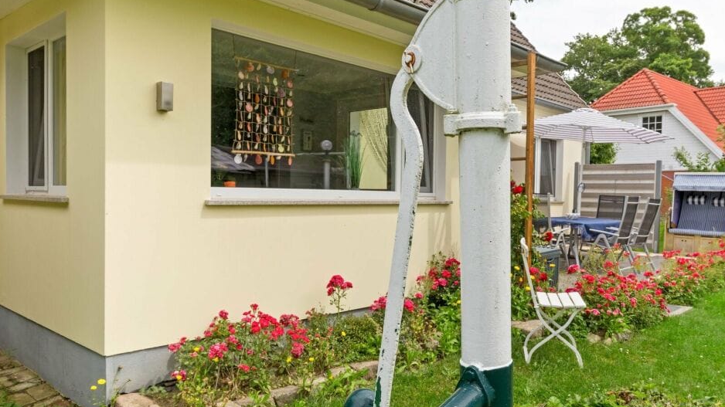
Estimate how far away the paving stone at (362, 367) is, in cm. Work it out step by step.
Endpoints: (350, 366), (377, 366)
Physical span ≈ 20.4 cm
Span in the image = 377 - 350 = 27 px
Focal length ≈ 570 px
Depth = focal length × physical span / span in the image = 570 × 20.4 / 27 = 430.7 cm
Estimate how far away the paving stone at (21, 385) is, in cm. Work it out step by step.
Endpoints: (7, 387), (39, 383)
Physical span ≈ 24.9 cm
Span in the image = √((39 - 7)² + (387 - 383)²) = 32 px
Depth = focal length × physical span / span in the image = 570 × 24.9 / 32 = 443.5 cm
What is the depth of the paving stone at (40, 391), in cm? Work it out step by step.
Endpoints: (26, 391), (58, 394)
Physical span ≈ 23.6 cm
Span in the image = √((58 - 26)² + (394 - 391)²) = 32 px
Depth = focal length × physical span / span in the image = 570 × 23.6 / 32 = 420.4 cm
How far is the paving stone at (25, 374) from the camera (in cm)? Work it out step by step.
Endpoints: (12, 369), (36, 383)
Physical span ≈ 22.4 cm
Span in the image = √((36 - 12)² + (383 - 369)²) = 28 px
Depth = focal length × physical span / span in the image = 570 × 22.4 / 28 = 456.0 cm
